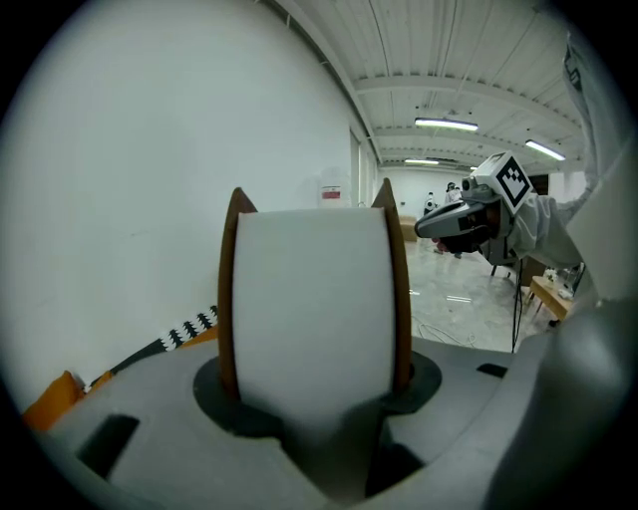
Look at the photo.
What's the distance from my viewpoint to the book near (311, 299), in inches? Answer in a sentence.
From the lens, the book near (311, 299) is about 2.6 inches away.
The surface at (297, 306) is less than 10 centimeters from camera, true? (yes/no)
yes
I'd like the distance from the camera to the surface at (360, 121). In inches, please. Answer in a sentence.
The camera sees the surface at (360, 121) at a depth of 92.5 inches.
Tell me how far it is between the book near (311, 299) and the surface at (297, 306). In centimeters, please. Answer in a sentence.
A straight line from the book near (311, 299) to the surface at (297, 306) would be 0.7 centimeters long.
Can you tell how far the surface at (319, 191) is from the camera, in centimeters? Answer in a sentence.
The surface at (319, 191) lies at roughly 125.1 centimeters from the camera.
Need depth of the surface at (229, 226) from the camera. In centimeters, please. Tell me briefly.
The surface at (229, 226) sits 7.1 centimeters from the camera.
